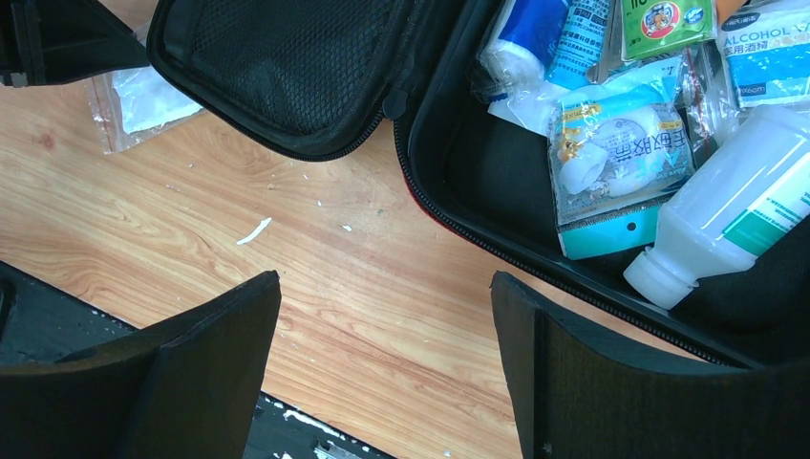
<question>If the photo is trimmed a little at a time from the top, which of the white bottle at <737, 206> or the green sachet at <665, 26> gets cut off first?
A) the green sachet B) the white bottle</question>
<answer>A</answer>
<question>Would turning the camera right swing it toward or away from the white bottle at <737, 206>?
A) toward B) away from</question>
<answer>A</answer>
